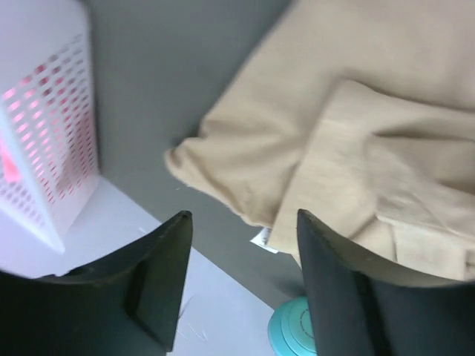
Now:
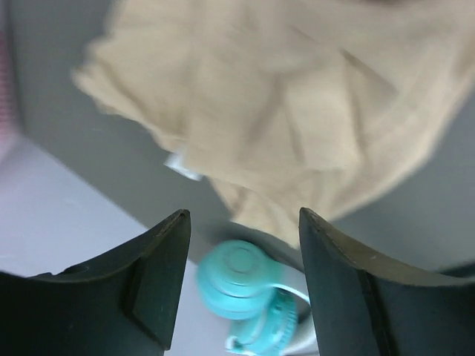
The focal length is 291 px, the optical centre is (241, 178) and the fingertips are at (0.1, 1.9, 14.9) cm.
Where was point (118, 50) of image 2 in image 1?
[210, 149]
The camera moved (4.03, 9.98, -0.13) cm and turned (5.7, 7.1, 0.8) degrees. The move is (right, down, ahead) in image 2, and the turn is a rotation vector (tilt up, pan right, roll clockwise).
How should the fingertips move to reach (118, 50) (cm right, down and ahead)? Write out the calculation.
Same point in image 1: (210, 149)
Lens distortion: small
Corrected for the turn = (210, 149) rotated by (-5.7, -7.1, -0.8) degrees = (173, 178)
Disparity in y = 178 - 50 = 128 px
Pixels from centre = 178 - 178 = 0 px
Depth = (focal length * move down - pixels from centre * move ahead) / disparity = (291 * 9.98 - 0 * (-0.13)) / 128 = (2904.18 - 0) / 128 = 2904.18 / 128 = 22.7 cm
Right of the camera: about -9.7 cm
Down from the camera: about -10.2 cm
Offset = (right, down, depth) - fingertips = (-9.7, -10.2, 22.7) - (0.1, 1.9, 14.9) = (-9.8, -12.1, 7.8) cm
If I closed now, would that point be between the fingertips? no
